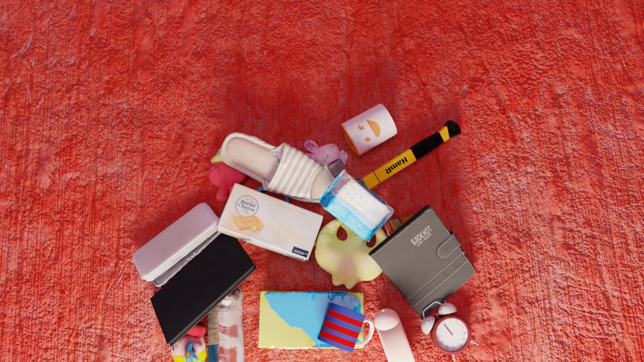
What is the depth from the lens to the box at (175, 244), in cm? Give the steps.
Edges: (140, 276), (217, 216)
Physical span parallel to the image plane: about 21.9 cm
Span in pixels = sqrt((217 - 140)^2 + (276 - 216)^2) = 98 px
Focal length: about 510 px
Depth = focal length * physical span / span in pixels = 510 * 21.9 / 98 = 114.0 cm
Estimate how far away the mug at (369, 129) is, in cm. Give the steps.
Edges: (347, 141), (392, 117)
Physical span parallel to the image plane: about 11.6 cm
Span in pixels = sqrt((392 - 347)^2 + (141 - 117)^2) = 51 px
Depth = focal length * physical span / span in pixels = 510 * 11.6 / 51 = 116.0 cm
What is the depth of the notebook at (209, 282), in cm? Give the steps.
Edges: (159, 323), (243, 248)
Physical span parallel to the image plane: about 24.2 cm
Span in pixels = sqrt((243 - 159)^2 + (323 - 248)^2) = 113 px
Depth = focal length * physical span / span in pixels = 510 * 24.2 / 113 = 109.2 cm
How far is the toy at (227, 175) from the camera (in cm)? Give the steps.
Edges: (214, 155), (242, 182)
Physical span parallel to the image plane: about 9.0 cm
Span in pixels = sqrt((242 - 214)^2 + (182 - 155)^2) = 39 px
Depth = focal length * physical span / span in pixels = 510 * 9.0 / 39 = 117.7 cm
